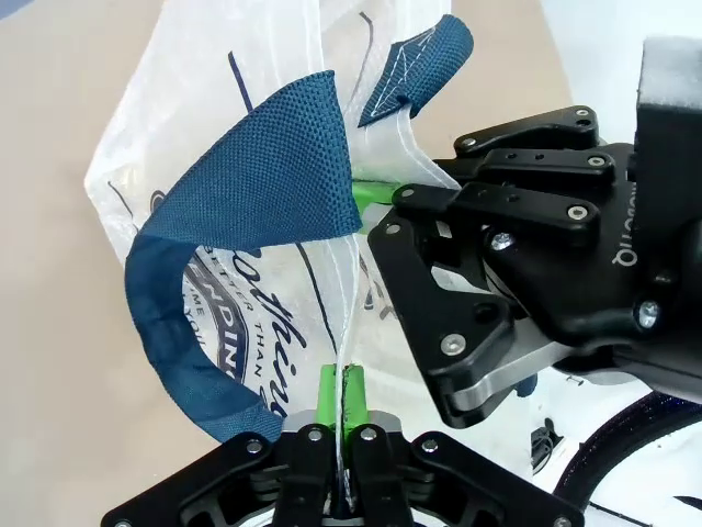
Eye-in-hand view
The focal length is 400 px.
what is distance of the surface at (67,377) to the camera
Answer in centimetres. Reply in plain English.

Relative to the camera, the surface at (67,377) sits at a depth of 30.0 centimetres.

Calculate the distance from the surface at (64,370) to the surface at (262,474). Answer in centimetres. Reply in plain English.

The real-world distance between the surface at (64,370) and the surface at (262,474) is approximately 32.7 centimetres.

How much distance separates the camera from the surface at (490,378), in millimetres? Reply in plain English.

Looking through the camera, the surface at (490,378) is about 79 millimetres away.

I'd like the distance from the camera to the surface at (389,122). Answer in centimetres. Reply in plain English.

From the lens, the surface at (389,122) is about 12.3 centimetres away.

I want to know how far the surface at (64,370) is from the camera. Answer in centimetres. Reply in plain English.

Along the camera's viewing axis, the surface at (64,370) is 29.8 centimetres out.

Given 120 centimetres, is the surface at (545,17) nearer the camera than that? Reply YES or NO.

YES

